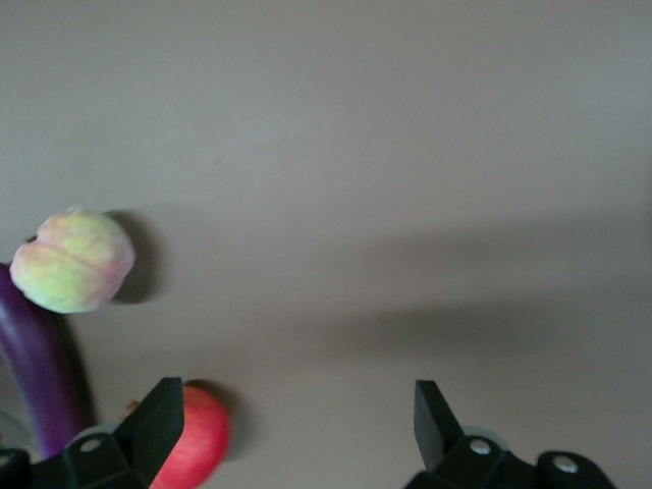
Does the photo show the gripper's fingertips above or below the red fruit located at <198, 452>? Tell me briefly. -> In the photo, the gripper's fingertips are above the red fruit located at <198, 452>.
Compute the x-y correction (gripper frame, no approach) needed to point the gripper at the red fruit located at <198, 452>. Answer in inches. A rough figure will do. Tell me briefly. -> Move 3in to the left and 4in down.
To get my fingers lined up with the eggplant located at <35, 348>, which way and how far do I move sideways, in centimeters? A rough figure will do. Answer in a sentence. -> Compared with the fingertips, the eggplant located at <35, 348> sits off to the side by 23cm to the left.
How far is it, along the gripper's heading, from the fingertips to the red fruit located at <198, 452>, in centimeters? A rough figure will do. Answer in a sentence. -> The red fruit located at <198, 452> lies ahead of the gripper tips, along the gripper axis, by 11cm.
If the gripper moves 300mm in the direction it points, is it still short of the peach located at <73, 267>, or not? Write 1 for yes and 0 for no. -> 0
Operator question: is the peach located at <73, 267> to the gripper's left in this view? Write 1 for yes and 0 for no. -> 1
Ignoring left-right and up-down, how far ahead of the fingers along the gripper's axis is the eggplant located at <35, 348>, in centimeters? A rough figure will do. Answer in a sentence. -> Moving straight along its axis, the tool tip reaches the level of the eggplant located at <35, 348> after 15cm.
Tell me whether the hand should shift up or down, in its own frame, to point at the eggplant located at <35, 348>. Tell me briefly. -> Move down.
